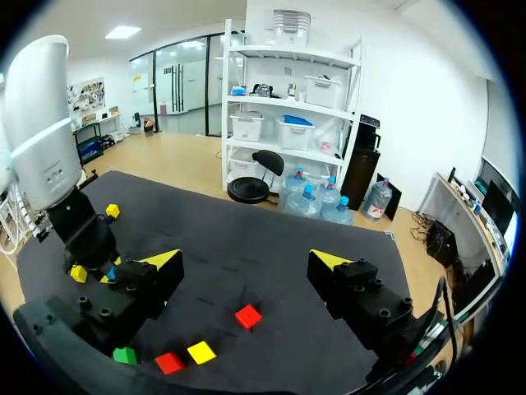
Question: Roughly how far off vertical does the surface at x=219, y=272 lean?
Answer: Approximately 90°

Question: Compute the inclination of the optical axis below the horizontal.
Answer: Approximately 35°

